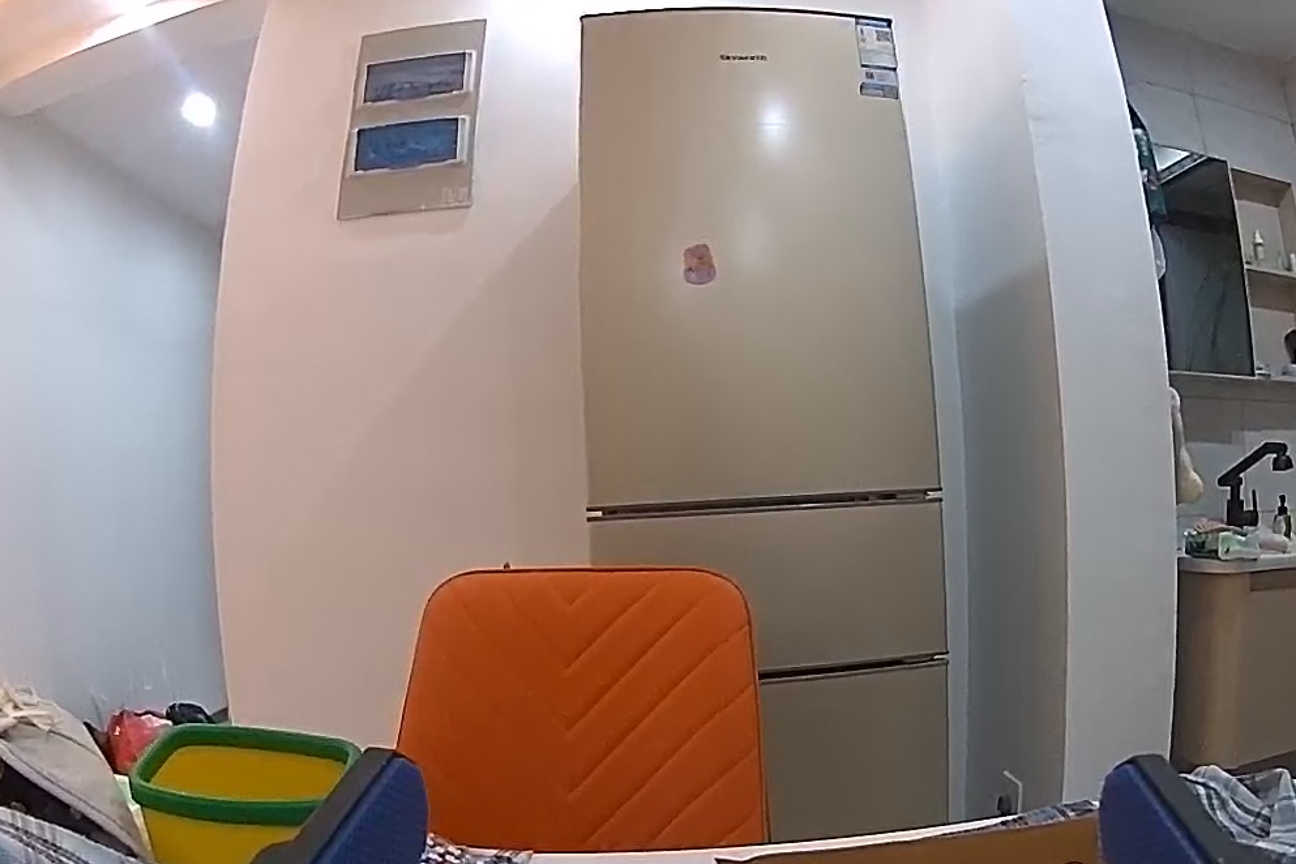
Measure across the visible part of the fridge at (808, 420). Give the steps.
True size: about 50.9 cm
Edges: (586, 429), (935, 416)
Size in pixels = sqrt((935 - 586)^2 + (429 - 416)^2) = 349 px
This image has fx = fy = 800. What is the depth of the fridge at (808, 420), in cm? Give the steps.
Distance = focal length * true size / size in pixels = 800 * 50.9 / 349 = 116.7 cm
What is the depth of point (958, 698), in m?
1.722
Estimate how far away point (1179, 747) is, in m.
1.428
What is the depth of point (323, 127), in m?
1.512
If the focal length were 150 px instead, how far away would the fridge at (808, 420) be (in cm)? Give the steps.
Distance = focal length * true size / size in pixels = 150 * 50.9 / 349 = 21.9 cm
